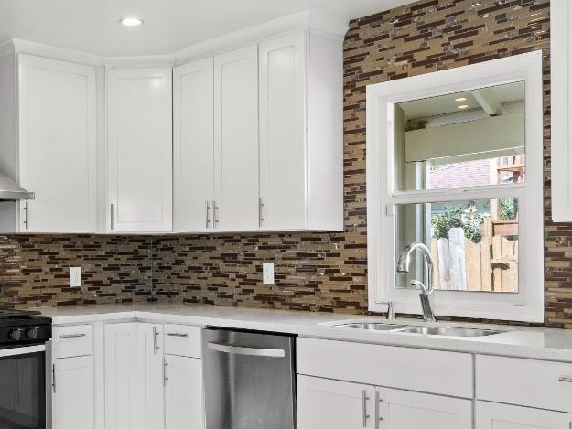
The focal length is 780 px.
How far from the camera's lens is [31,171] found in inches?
167

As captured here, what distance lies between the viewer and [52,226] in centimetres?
430

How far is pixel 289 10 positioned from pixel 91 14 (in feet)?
3.22

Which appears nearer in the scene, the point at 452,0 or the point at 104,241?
the point at 452,0

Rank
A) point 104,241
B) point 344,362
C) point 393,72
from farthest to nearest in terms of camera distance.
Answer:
point 104,241 > point 393,72 > point 344,362

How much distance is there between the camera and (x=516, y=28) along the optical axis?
3632 millimetres

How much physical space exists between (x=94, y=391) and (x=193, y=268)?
4.04 ft

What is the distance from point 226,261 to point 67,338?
4.02ft

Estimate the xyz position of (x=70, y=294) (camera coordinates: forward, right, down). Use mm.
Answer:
(4707, -1337, 498)

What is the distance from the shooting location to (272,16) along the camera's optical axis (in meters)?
4.07

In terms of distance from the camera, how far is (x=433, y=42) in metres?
3.90

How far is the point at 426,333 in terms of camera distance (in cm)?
345

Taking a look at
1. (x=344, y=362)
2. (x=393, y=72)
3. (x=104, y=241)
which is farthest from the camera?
(x=104, y=241)

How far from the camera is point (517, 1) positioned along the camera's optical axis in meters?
3.63

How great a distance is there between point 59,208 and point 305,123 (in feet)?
4.79

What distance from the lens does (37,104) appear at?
4304 millimetres

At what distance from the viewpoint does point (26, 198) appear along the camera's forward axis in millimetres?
4017

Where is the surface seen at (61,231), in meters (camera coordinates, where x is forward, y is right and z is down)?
(4.32, -1.28, 0.09)

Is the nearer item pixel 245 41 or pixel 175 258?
pixel 245 41

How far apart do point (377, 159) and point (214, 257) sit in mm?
1317

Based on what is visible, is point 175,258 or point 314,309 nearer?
point 314,309

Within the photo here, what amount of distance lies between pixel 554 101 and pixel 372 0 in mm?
1097

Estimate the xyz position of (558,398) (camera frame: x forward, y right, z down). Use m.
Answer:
(2.73, 0.89, 0.62)
